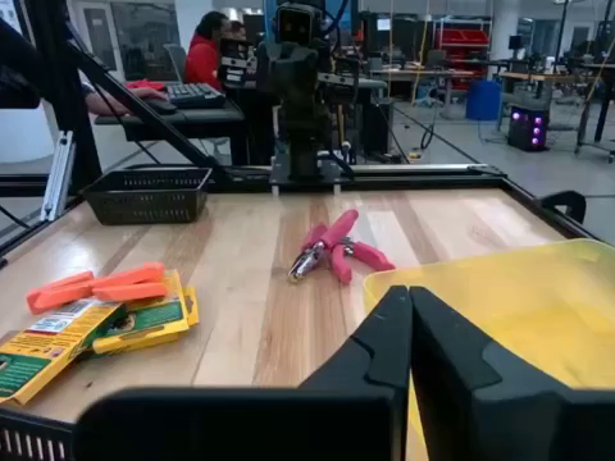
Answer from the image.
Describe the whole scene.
A wooden tabletop with a black frame holds a few items, including a pink-handled tool in the middle, yellow and green packages on the left and a yellow container on the right. Another robot arm stands at the far edge of the table. Behind it is a workshop-like room with desks, equipment, a blue bin and a person in red.
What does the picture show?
A black gripper reaches over a wooden table holding a pink-handled tool, yellow and green boxes, an orange-handled item, a black basket and a yellow container.
How much should the claw move across and up or down to aim at the boxes located at (x=81, y=325)?
0.244 m left, 0.132 m down
If the end effector travels 0.15 m straight along where it's pointed, does it stop short of the boxes located at (x=81, y=325)? Yes or no?
Yes
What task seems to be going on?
Tabletop object manipulation by a robot
